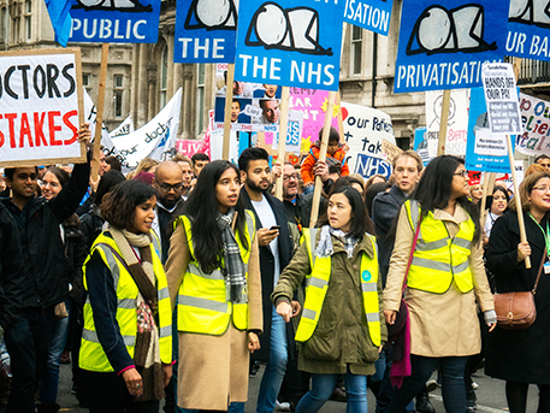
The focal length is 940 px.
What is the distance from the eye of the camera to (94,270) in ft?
16.9

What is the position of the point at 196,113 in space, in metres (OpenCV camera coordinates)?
(-3.25, -3.85, 39.18)

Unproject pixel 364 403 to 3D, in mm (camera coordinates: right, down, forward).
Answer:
(594, 1316, 6240)

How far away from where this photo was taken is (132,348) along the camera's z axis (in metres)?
5.14

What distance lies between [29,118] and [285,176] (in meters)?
2.73

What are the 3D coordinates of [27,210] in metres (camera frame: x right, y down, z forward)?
(-1.71, 0.03, 6.52)

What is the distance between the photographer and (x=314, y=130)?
50.0 ft

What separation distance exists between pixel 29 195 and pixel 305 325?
6.98ft

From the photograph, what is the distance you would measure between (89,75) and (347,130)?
33085 mm

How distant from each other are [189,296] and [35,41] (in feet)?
153

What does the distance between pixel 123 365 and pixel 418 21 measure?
489cm

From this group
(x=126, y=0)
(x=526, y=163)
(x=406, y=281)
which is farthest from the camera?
(x=526, y=163)

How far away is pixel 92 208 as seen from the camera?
7.67 meters

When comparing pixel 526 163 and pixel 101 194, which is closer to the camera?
pixel 101 194

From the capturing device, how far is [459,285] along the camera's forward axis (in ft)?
21.4

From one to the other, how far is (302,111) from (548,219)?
27.0ft

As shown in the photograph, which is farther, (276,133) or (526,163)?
(526,163)

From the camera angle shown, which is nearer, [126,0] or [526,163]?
[126,0]

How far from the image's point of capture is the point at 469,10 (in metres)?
8.50

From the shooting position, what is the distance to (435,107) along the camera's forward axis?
1709 cm

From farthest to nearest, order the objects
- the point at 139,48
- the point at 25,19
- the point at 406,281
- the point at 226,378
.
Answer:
the point at 25,19
the point at 139,48
the point at 406,281
the point at 226,378

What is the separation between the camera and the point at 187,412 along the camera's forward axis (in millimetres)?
6002

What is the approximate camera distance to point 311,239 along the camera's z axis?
647cm
